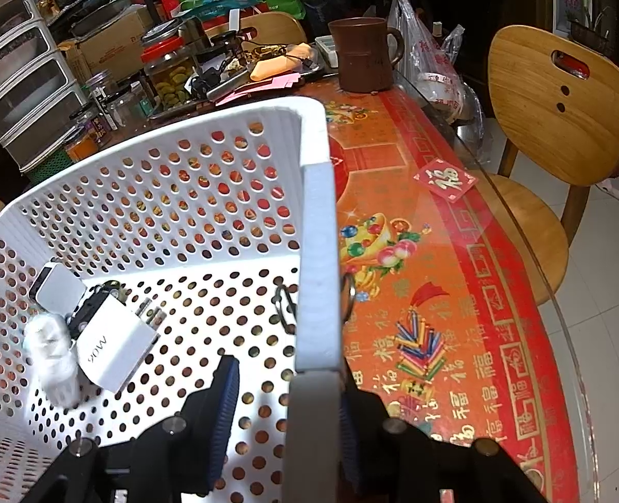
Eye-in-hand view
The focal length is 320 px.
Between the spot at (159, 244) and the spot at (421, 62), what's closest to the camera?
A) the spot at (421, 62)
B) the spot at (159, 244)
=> B
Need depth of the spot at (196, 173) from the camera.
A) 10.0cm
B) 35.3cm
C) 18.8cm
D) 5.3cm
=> C
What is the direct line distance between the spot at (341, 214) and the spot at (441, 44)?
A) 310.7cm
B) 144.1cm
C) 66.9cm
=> C
